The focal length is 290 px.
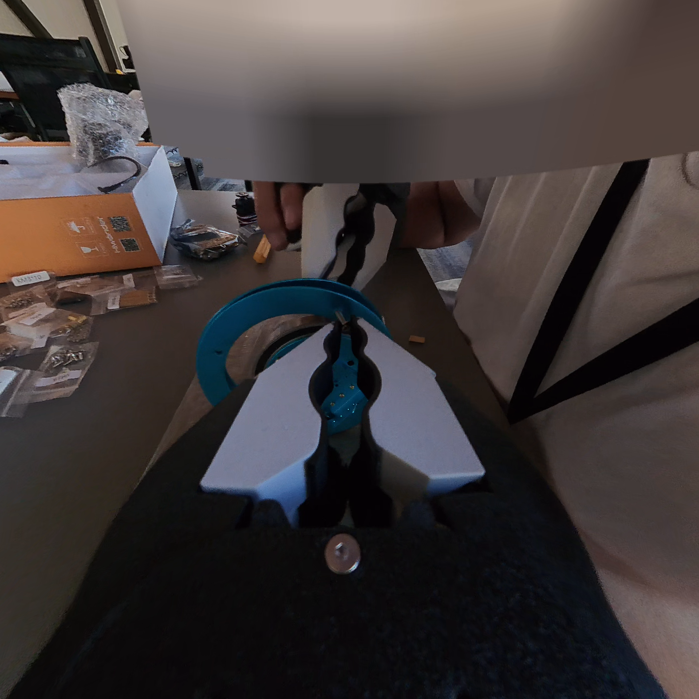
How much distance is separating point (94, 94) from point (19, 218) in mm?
325

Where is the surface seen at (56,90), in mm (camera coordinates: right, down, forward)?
(-1518, -1344, 1522)

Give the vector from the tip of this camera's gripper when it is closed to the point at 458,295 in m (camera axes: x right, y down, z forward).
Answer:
(0.130, -0.050, 0.196)

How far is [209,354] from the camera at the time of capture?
159 millimetres

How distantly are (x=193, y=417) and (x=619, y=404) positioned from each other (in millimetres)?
287

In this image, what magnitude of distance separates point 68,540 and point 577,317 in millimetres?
345

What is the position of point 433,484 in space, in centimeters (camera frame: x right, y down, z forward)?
(1.9, 3.0, 6.5)

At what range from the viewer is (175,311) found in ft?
1.041

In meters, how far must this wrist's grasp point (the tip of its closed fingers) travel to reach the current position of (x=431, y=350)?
0.167

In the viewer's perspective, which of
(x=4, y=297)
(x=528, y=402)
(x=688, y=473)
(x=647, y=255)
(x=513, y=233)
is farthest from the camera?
(x=4, y=297)

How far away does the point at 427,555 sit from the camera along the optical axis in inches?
1.95

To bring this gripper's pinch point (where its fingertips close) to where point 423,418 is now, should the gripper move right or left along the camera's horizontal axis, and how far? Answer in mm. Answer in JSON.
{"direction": "right", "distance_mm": 20}

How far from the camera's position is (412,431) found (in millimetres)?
77

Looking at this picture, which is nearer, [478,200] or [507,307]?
[507,307]

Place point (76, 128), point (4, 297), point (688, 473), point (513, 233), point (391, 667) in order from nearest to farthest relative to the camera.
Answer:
point (391, 667)
point (688, 473)
point (513, 233)
point (4, 297)
point (76, 128)

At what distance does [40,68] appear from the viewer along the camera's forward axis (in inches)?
57.04

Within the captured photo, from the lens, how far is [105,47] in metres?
4.324

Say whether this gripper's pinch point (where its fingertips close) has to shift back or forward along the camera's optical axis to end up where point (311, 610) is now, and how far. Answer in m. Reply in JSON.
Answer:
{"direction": "back", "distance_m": 0.109}

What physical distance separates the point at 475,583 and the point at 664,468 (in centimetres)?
17.7

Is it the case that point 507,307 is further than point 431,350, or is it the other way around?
point 431,350

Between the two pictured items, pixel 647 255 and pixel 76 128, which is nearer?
pixel 647 255

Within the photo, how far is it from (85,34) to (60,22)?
26.4cm

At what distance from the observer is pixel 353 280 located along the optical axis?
18.2 centimetres

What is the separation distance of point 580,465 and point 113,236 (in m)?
0.497

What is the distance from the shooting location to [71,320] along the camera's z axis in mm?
289

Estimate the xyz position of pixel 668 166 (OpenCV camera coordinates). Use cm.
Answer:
(16.8, -9.6, 15.4)

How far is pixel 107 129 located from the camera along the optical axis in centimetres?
45.9
